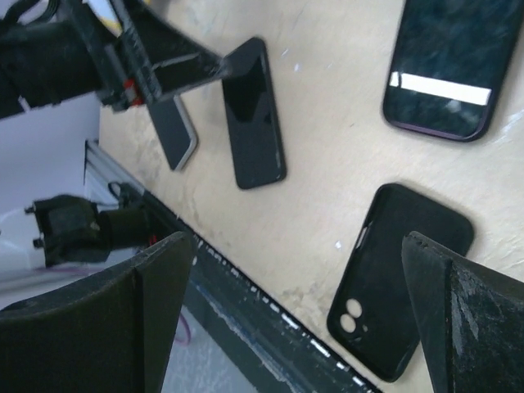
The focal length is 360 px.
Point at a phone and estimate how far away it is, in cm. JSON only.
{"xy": [456, 34], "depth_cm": 21.9}
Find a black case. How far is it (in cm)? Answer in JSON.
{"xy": [381, 343], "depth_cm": 28.8}
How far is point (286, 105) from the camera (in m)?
0.336
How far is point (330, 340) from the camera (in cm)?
33.1
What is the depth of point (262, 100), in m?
0.348
